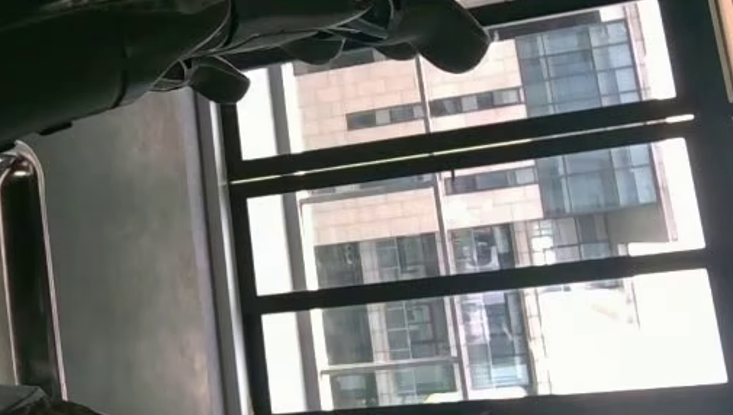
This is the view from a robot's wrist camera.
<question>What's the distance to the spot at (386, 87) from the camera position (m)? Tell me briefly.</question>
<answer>Somewhere near 3.05 m.</answer>
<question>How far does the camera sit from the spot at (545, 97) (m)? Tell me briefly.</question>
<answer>Looks like 2.91 m.</answer>
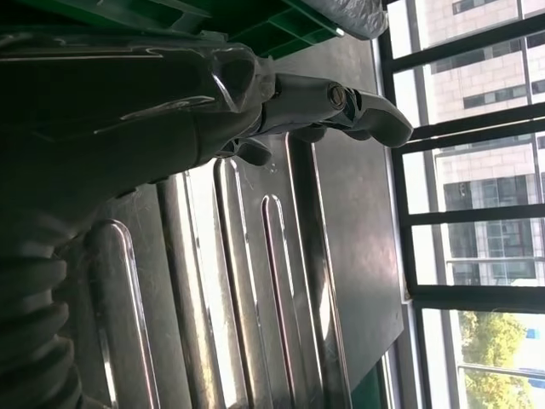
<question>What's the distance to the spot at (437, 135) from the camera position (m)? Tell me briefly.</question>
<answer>Somewhere near 2.70 m.</answer>
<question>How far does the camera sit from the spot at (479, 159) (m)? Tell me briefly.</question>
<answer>Looks like 2.54 m.</answer>
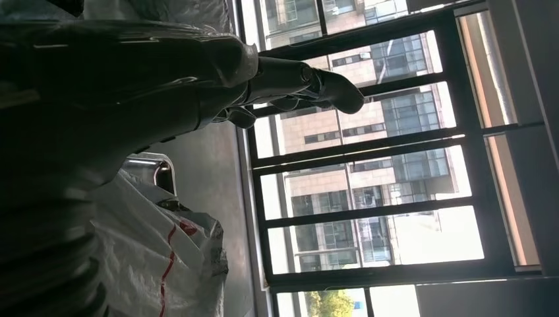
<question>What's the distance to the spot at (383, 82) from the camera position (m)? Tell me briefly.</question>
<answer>Somewhere near 2.88 m.</answer>
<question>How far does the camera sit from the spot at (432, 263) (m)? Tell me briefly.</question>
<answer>Looks like 2.56 m.</answer>
